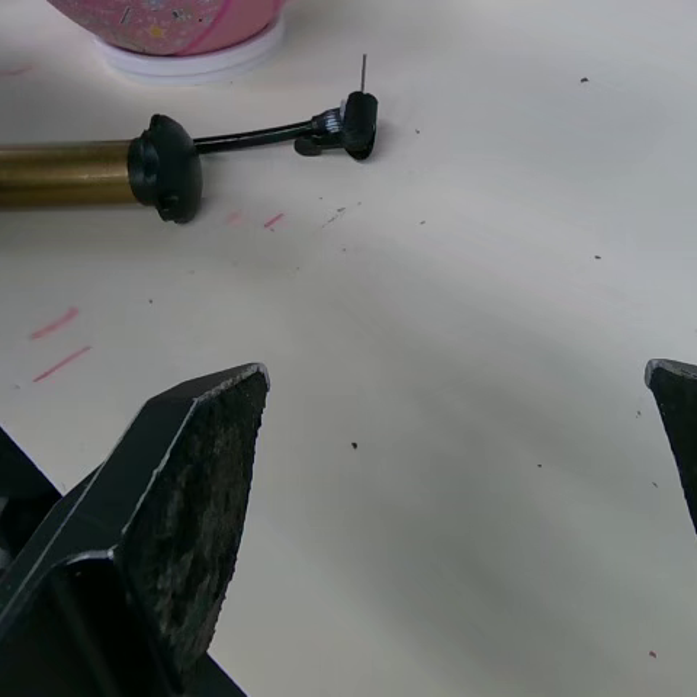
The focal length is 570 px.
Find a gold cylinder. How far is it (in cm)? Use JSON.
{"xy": [76, 173], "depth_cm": 24.6}
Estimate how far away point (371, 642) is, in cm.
14.1
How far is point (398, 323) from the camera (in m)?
0.21
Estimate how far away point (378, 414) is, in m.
0.19
